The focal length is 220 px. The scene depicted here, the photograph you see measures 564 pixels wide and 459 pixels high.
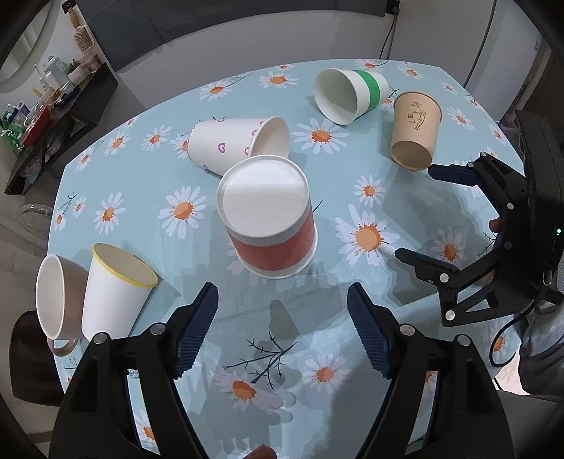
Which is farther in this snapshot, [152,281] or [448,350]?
[152,281]

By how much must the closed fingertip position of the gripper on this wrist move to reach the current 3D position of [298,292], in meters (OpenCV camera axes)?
(0.015, 0.019, 0.054)

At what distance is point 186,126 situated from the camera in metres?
0.27

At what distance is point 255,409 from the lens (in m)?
0.15

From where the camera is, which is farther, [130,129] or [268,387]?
[130,129]

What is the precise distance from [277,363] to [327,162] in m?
0.21

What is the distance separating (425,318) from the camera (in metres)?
0.16

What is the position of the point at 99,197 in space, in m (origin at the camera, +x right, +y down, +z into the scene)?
(-0.276, -0.049, 0.242)

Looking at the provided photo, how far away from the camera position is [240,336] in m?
0.17

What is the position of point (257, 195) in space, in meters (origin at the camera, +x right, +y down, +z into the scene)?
(-0.013, -0.019, 0.118)

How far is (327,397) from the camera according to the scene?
147 mm

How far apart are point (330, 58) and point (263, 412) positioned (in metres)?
1.13

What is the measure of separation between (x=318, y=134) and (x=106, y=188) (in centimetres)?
31.7

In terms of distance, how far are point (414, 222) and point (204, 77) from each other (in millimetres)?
914

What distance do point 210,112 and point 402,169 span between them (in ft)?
0.90

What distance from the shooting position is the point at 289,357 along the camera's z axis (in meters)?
0.16

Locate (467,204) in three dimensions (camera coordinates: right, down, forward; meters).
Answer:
(0.240, -0.033, 0.202)

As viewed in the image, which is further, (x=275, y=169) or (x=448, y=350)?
(x=275, y=169)

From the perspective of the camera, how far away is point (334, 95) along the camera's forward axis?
23.4 cm

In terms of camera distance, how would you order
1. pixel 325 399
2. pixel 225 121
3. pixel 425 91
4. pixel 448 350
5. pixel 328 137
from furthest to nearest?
1. pixel 425 91
2. pixel 328 137
3. pixel 225 121
4. pixel 325 399
5. pixel 448 350

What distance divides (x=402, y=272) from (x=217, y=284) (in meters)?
0.18

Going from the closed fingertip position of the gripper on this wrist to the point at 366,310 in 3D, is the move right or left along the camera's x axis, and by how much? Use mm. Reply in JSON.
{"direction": "right", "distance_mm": 40}

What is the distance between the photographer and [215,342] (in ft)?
0.56

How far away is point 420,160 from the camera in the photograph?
0.20 m

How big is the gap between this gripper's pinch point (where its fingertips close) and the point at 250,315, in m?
0.07

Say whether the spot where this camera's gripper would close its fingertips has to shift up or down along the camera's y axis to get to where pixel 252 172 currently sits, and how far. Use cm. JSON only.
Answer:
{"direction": "up", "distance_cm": 6.9}

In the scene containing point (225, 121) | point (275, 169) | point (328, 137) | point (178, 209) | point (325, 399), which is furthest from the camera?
point (328, 137)
